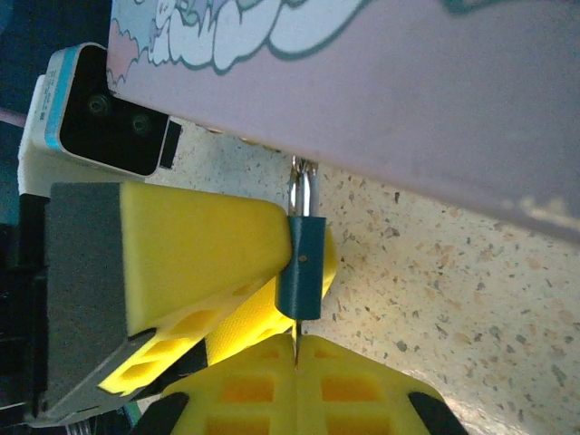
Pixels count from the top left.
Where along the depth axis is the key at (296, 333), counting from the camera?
From where the picture was taken, the key at (296, 333) is about 8.7 centimetres away.

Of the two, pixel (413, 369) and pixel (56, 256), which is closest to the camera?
Between pixel (56, 256) and pixel (413, 369), the nearer to the camera turns out to be pixel (56, 256).

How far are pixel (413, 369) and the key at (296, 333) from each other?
Pixel (413, 369) and the key at (296, 333) sit about 4.7 centimetres from each other.

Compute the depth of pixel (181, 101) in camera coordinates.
The range from the camera to pixel (181, 101) is 7.8 centimetres.

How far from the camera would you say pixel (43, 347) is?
The distance from the camera to pixel (43, 347) is 10.0 centimetres.

